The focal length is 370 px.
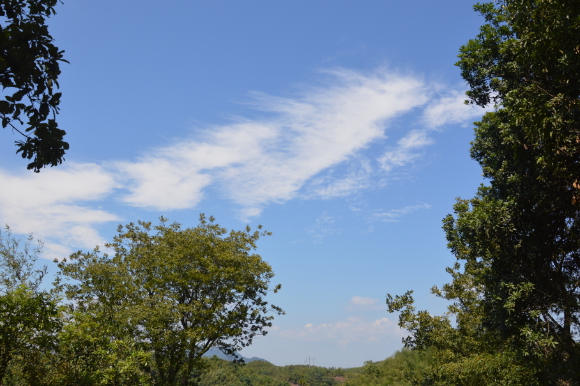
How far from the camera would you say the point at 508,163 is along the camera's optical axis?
391 inches

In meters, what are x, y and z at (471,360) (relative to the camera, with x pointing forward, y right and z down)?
(11.38, 5.52, 5.13)

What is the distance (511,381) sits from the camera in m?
10.9

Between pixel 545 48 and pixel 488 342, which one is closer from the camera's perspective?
pixel 545 48

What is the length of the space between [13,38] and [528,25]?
902 cm

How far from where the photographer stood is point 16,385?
670 cm

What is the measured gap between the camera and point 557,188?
340 inches

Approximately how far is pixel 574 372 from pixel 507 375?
107 inches

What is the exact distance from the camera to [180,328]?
14.4 meters

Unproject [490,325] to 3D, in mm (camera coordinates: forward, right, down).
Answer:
(11312, 6059, 4023)

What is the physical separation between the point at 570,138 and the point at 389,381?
34534 mm

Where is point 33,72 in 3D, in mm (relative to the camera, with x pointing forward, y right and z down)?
(5721, -3930, -1840)

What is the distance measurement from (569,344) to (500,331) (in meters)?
1.50

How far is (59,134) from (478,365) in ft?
40.4

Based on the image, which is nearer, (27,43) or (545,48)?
(27,43)

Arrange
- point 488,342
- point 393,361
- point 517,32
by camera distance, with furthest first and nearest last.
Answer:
point 393,361, point 488,342, point 517,32

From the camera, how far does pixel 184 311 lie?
562 inches

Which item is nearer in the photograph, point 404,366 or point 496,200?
point 496,200

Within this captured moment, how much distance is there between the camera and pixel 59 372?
23.4 ft

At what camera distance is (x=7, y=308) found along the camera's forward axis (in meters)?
6.38

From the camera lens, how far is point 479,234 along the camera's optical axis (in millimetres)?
9723

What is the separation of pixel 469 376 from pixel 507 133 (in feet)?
26.4

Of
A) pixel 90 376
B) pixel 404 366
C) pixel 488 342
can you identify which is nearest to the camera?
pixel 90 376
